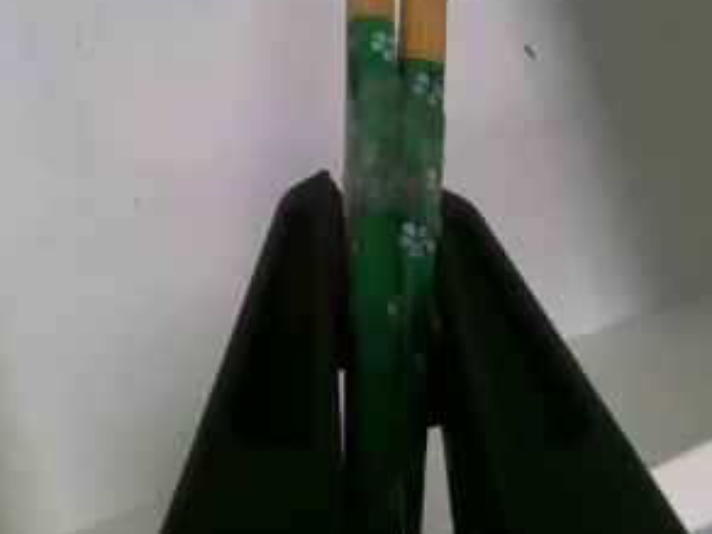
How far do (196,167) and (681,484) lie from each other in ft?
0.613

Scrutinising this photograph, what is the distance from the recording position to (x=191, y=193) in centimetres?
28.3

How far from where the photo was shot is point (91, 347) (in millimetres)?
270

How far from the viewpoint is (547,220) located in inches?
12.69

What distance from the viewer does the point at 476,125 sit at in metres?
0.316

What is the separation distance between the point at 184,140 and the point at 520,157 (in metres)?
0.135

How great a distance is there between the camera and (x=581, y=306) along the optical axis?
0.324 meters

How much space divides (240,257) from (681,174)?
0.194 metres

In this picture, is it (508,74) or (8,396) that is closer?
(8,396)

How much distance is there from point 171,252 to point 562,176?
16.1 centimetres

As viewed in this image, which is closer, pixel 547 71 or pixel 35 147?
pixel 35 147

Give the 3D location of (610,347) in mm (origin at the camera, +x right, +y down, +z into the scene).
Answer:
(93, 30, 295)

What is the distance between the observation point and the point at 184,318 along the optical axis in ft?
0.918

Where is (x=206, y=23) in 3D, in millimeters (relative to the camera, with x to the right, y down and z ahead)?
(-57, -91, 288)

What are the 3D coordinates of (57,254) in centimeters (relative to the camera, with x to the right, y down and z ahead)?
(-10.4, -0.4, 26.8)

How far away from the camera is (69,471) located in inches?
10.48

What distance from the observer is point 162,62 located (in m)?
0.282

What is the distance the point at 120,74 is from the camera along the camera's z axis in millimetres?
278

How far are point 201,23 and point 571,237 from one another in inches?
6.70

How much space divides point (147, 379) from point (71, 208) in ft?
0.215
